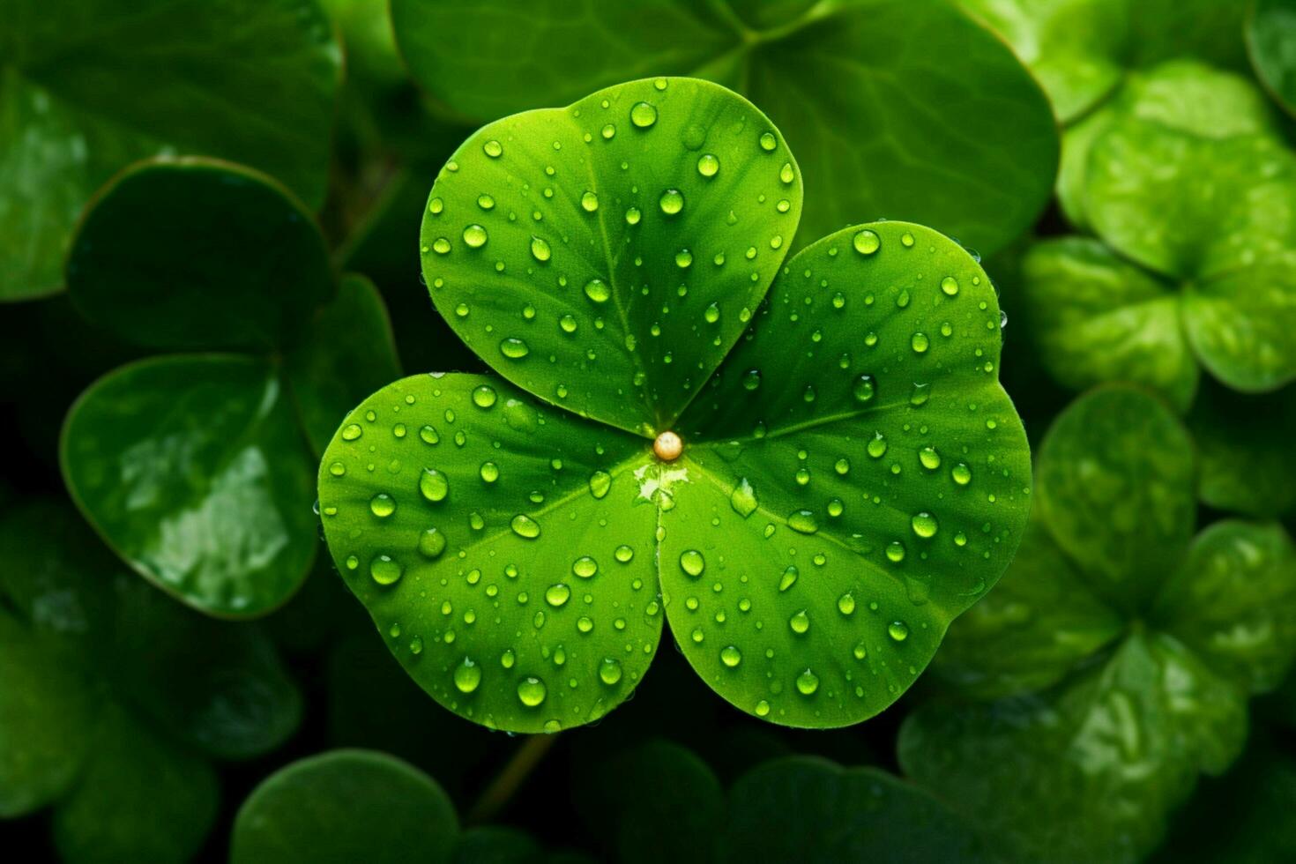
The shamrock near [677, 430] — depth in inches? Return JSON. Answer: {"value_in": 2.3}
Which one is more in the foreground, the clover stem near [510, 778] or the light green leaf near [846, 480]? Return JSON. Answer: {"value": "light green leaf"}
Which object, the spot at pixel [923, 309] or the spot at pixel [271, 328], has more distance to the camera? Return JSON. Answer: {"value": "spot at pixel [271, 328]"}
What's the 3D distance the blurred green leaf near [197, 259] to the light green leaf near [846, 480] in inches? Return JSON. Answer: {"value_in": 1.4}
